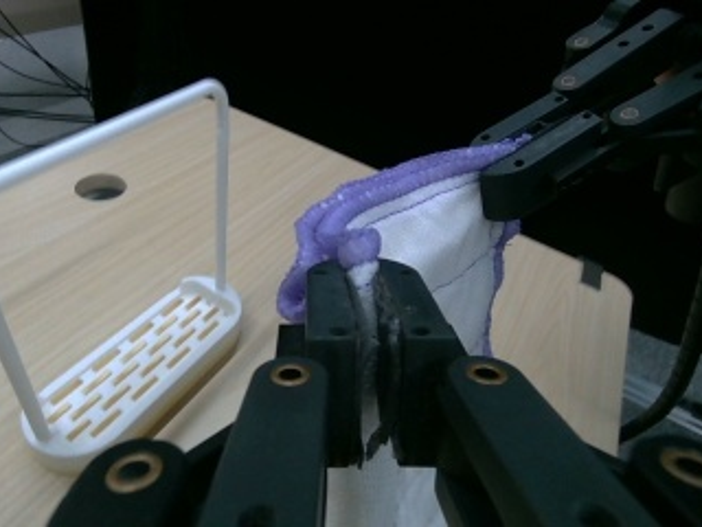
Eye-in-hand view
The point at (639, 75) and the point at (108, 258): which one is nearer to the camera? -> point at (639, 75)
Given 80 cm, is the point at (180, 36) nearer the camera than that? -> no
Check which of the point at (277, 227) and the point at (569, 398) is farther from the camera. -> point at (277, 227)
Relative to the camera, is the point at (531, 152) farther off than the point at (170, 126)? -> no
